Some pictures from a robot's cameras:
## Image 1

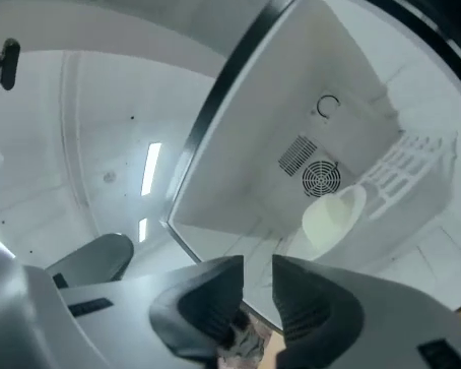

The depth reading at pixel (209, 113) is 15.3 cm.
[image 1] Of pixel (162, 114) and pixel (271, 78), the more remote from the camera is pixel (162, 114).
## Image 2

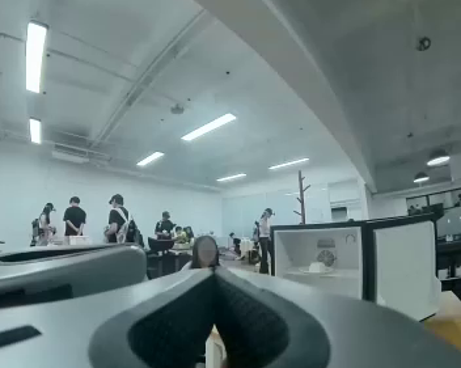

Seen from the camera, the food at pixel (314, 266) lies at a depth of 88.4 cm.
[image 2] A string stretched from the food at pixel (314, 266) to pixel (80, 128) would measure 489.3 cm.
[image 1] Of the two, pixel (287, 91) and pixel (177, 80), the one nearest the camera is pixel (287, 91).
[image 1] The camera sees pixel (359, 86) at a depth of 15.5 cm.
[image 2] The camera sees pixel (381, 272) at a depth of 59.3 cm.
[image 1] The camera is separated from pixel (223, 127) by 16.3 cm.
